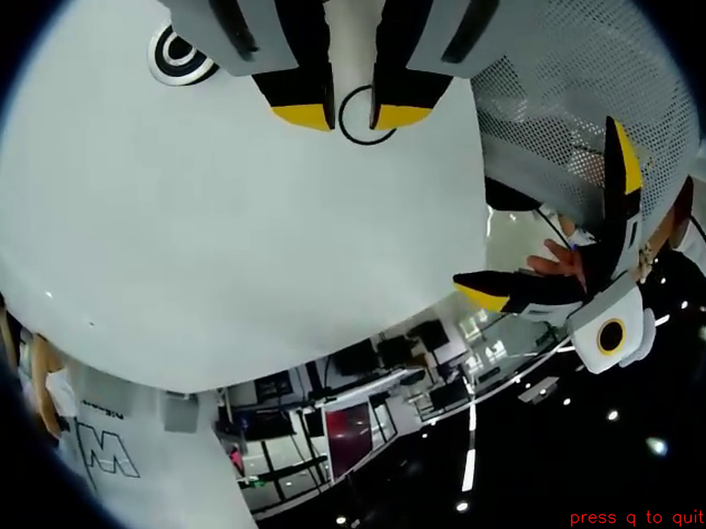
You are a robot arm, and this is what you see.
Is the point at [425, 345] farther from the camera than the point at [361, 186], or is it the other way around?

the point at [425, 345]

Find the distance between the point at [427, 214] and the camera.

22.8 cm

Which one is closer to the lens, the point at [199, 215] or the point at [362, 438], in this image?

the point at [199, 215]

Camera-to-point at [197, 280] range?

20.3 cm

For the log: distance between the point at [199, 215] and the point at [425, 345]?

375.2 cm

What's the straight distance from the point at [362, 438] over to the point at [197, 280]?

74.2 cm

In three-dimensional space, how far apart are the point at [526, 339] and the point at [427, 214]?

575.7 cm

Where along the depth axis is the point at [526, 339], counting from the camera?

410.8 cm

